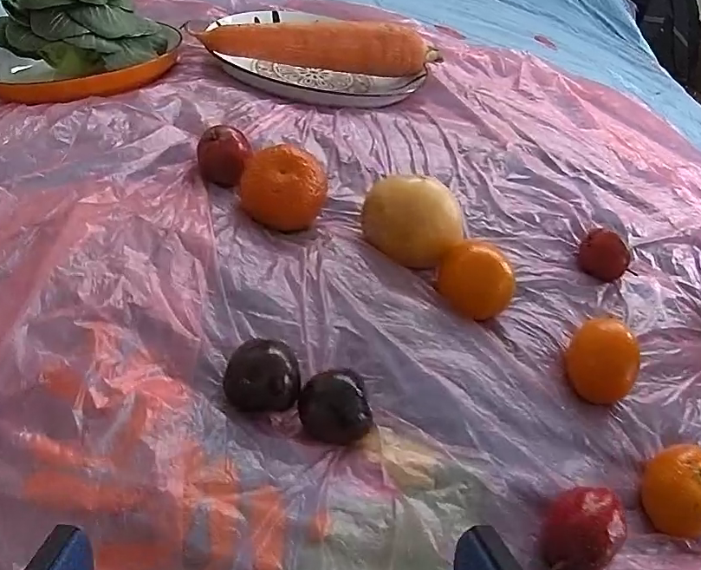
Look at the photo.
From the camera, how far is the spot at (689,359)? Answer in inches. 11 in
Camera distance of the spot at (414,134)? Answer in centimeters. 36 cm
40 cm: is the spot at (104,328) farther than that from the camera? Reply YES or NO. NO
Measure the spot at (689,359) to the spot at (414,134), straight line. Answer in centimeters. 23 cm
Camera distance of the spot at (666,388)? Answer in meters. 0.25 m
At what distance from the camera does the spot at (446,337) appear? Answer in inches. 9 in
